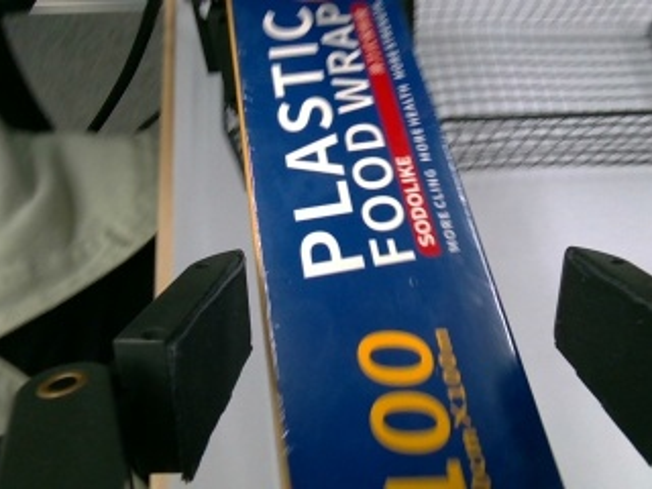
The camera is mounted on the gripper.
Find the depth of the box at (384, 265). (in inches) No need to be exact.
about 4 inches
What's the range from the camera to the spot at pixel (449, 245) (inches)? No need to be exact.
about 4 inches
The spot at pixel (324, 172) further away than the spot at pixel (520, 233)?
no
which one closer to camera, the spot at pixel (39, 369) or the spot at pixel (496, 375)?
the spot at pixel (496, 375)
Are the camera and the spot at pixel (294, 408) separated by more than 8 inches?
no
